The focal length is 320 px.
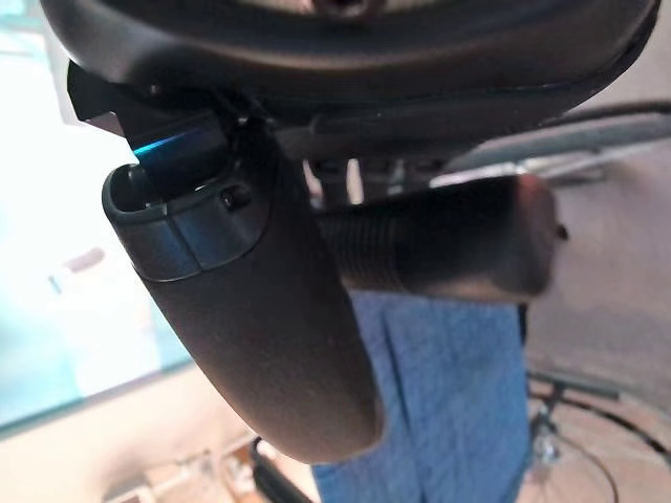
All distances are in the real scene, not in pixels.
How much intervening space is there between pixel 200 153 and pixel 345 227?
68mm

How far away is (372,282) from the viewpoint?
0.363ft

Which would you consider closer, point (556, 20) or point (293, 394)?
point (556, 20)

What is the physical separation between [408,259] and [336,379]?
44mm

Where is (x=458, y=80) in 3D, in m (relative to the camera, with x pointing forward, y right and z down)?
(0.050, 0.020, -0.029)

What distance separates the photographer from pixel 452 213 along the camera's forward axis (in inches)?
3.54

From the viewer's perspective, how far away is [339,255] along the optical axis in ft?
0.38

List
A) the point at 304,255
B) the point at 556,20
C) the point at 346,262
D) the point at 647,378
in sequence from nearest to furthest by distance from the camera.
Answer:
1. the point at 556,20
2. the point at 304,255
3. the point at 346,262
4. the point at 647,378

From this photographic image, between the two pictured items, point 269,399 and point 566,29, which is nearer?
point 566,29

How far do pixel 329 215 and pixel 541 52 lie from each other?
0.282 feet

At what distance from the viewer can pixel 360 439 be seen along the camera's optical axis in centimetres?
7.9

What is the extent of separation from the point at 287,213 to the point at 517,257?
0.06m

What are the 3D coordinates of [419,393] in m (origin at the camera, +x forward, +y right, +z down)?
(0.298, 0.081, 0.124)

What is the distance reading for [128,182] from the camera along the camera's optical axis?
5.4 cm

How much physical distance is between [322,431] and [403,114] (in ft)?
0.23

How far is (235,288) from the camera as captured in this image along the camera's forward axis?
5.7 centimetres

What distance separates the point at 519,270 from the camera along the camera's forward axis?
0.271 ft

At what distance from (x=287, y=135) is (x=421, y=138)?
3.1 cm

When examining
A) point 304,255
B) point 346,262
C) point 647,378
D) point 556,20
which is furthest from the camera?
point 647,378

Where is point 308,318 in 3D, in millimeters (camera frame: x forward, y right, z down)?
(63, -5, 11)

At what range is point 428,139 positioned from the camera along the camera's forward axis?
6.9cm

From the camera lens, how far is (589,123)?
335 millimetres

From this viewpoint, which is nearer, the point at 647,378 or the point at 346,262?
the point at 346,262
